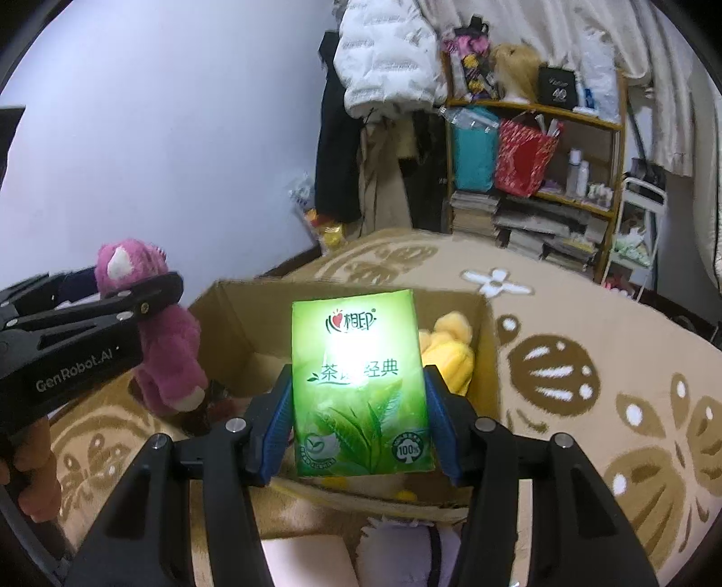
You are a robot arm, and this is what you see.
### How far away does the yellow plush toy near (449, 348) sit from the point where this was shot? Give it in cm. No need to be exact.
18 cm

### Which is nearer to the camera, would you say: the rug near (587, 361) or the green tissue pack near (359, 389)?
The green tissue pack

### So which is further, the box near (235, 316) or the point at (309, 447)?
The box near (235, 316)

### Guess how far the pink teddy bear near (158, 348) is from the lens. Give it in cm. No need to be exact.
12 cm

